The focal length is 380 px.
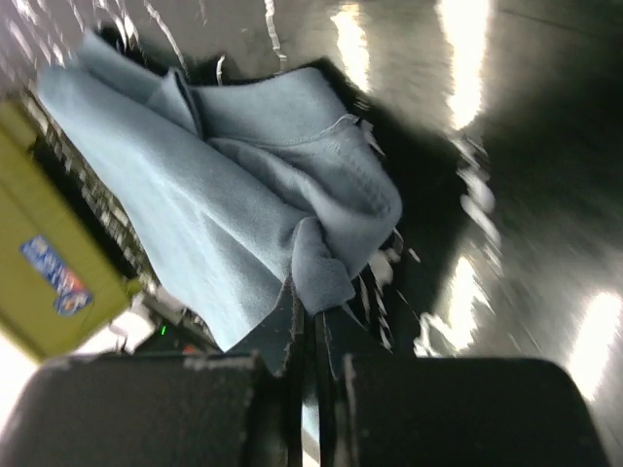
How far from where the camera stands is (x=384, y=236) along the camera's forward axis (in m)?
0.135

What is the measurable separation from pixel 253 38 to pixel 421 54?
0.067m

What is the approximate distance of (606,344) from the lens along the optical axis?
12.0 cm

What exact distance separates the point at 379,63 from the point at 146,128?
0.370 ft

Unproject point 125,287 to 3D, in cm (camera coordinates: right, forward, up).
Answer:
(-29.7, 59.2, -7.8)

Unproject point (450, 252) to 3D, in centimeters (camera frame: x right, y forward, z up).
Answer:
(5.0, 14.0, -0.5)

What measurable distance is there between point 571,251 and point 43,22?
33.8 cm

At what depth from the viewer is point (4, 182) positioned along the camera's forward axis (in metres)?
0.450

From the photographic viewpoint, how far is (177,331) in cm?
60.4

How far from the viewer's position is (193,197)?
0.525 ft

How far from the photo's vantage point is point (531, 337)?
0.138 meters

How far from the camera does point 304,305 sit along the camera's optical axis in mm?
113

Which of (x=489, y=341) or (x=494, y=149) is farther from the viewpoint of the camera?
(x=489, y=341)

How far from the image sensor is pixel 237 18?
13.9 centimetres

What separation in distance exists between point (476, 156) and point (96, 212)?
52.0 cm

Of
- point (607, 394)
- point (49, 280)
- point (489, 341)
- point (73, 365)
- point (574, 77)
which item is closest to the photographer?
point (73, 365)

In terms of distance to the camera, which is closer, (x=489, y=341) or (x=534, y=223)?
(x=534, y=223)
